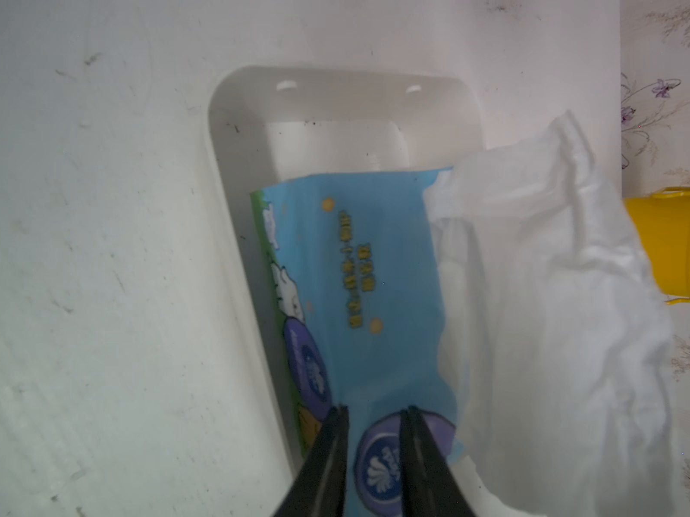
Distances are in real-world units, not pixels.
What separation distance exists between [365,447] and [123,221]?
12.3cm

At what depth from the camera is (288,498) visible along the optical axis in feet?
0.204

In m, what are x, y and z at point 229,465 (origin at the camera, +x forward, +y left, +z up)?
(0.153, 0.058, -0.098)

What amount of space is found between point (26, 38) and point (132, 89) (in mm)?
29

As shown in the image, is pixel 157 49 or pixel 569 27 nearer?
pixel 157 49

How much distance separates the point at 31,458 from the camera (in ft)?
0.389

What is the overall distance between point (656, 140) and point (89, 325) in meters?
0.613

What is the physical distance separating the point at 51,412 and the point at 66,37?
129mm

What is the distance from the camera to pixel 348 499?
0.289 feet

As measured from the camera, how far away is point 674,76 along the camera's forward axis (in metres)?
0.336

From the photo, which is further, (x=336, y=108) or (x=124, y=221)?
(x=336, y=108)

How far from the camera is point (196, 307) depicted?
0.457ft

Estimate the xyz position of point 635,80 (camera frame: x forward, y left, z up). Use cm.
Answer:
(36.5, -40.0, 22.9)

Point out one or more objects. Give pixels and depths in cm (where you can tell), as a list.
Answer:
- blue tissue pack (356, 277)
- worktop (88, 268): 12.1 cm
- open white tissue box (222, 223): 14.1 cm

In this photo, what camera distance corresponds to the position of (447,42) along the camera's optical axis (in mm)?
197

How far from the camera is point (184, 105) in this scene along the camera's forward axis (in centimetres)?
13.0

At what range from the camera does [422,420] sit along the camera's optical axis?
8.4cm
